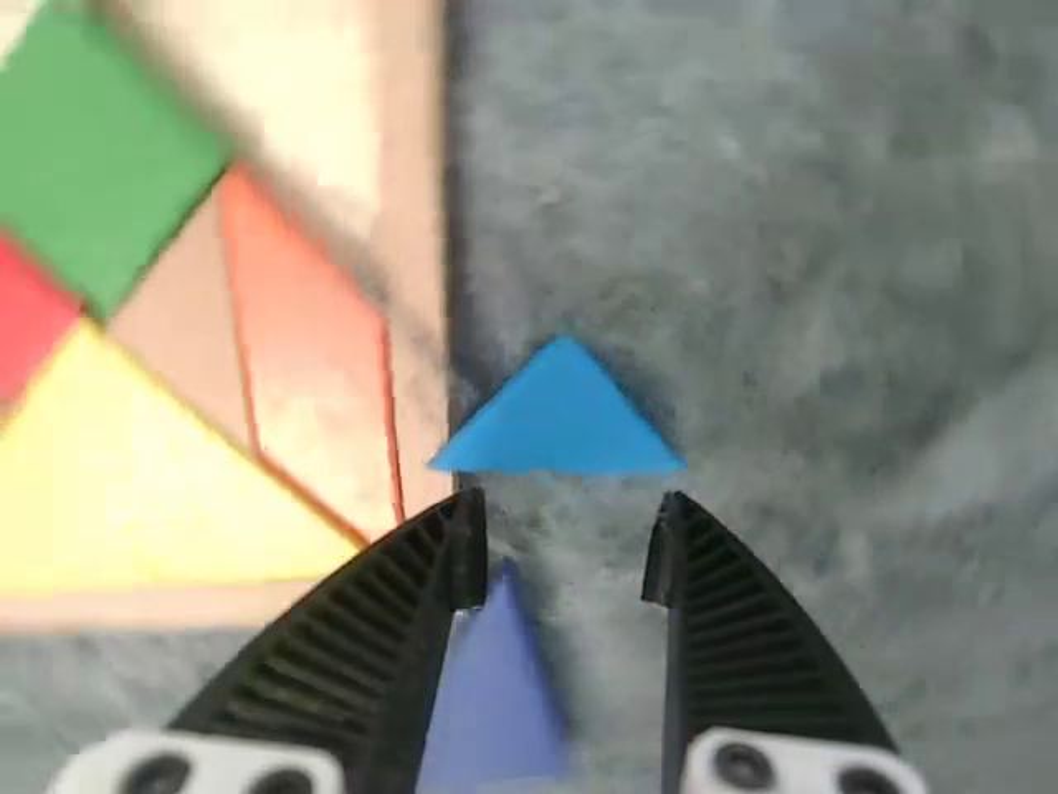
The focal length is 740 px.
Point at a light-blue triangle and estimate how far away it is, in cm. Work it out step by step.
Location: (559, 417)
Opposite edges: (557, 471), (560, 337)
Apparent span = √((560 − 557)² + (471 − 337)²) = 134 px
Physical span ≈ 2.5 cm
Depth = focal length × physical span / apparent span = 740 × 2.5 / 134 = 13.8 cm
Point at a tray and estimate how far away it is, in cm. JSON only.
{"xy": [410, 199], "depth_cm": 12.9}
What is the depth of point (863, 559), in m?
0.149
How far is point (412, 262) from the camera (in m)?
0.131
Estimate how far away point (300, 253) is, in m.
0.130
